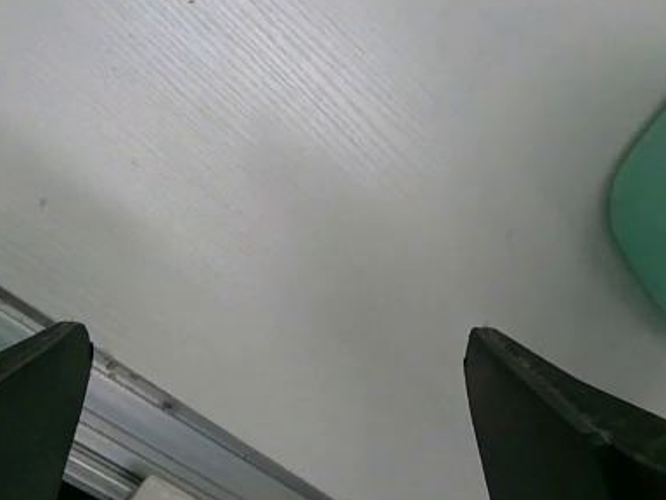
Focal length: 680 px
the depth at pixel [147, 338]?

14 inches

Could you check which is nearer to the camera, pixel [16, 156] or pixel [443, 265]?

Pixel [16, 156]

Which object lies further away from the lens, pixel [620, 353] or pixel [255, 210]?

Pixel [620, 353]

